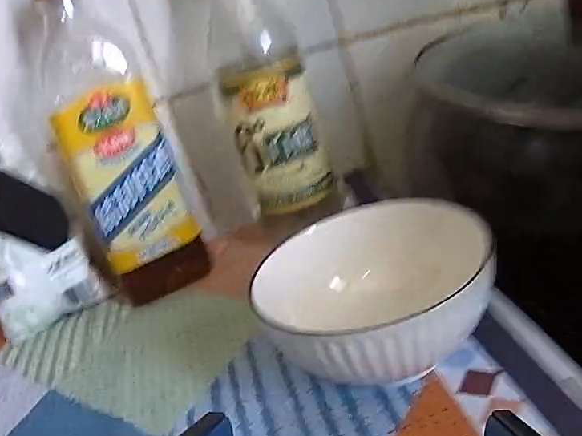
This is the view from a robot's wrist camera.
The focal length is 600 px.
Operator: Determine whether the small white bowl near (379, 290) is narrower than 0.06 m.
Robot: No
Operator: Could you estimate how far the small white bowl near (379, 290) is from the camera in m?
Robot: 0.326
